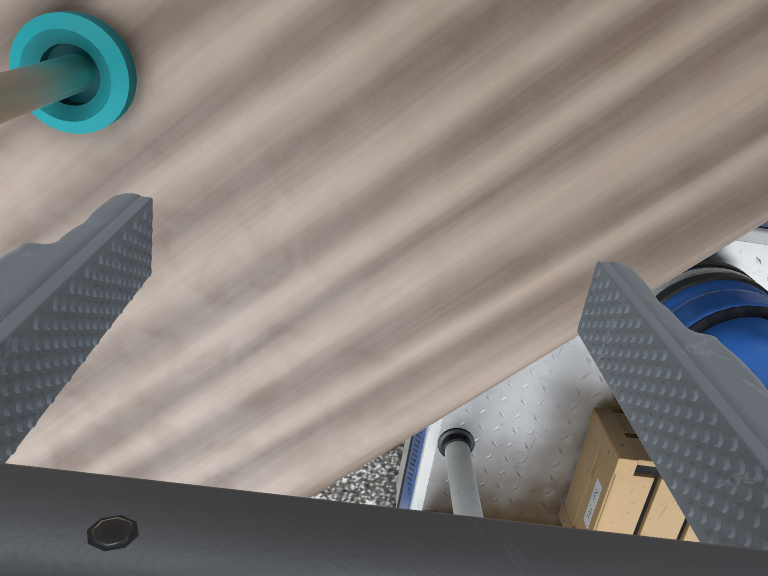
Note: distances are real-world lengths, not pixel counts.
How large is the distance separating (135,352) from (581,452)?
2.711ft

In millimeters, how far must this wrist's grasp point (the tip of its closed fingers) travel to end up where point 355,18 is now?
266

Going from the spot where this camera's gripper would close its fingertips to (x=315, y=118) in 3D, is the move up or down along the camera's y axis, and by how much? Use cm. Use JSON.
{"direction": "up", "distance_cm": 10.1}

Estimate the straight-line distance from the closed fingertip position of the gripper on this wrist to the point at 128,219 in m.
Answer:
0.069

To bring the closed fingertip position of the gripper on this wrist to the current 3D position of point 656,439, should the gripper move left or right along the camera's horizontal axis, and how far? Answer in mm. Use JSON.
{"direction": "right", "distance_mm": 63}

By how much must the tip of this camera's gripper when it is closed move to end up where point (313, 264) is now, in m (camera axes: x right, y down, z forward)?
(-0.046, -0.010, 0.279)

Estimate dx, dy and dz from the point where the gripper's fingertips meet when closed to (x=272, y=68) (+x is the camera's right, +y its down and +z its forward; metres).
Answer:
(-0.066, -0.129, 0.226)

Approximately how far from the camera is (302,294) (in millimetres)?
497

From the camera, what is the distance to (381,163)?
0.459m

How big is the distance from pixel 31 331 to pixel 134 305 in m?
0.386

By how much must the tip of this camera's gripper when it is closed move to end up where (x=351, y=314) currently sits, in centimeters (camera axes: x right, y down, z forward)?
(-2.0, 2.5, 29.5)

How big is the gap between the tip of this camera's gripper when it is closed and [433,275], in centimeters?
28.6

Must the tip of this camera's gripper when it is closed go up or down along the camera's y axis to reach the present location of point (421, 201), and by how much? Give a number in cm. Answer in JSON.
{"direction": "up", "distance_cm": 5.1}

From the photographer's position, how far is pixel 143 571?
2.57 inches

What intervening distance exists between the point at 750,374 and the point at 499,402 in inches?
38.27

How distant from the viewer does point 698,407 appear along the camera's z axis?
14.1 centimetres

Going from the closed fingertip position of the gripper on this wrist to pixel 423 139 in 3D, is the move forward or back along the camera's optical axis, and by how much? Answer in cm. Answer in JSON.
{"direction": "forward", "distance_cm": 24.5}

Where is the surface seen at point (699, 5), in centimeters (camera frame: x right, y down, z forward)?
(18.9, -16.9, 42.2)

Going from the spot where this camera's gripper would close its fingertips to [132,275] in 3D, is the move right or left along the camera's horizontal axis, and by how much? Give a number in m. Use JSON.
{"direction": "left", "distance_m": 0.064}

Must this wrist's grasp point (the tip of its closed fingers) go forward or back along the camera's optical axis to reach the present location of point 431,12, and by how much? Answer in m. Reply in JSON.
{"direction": "forward", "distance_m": 0.214}
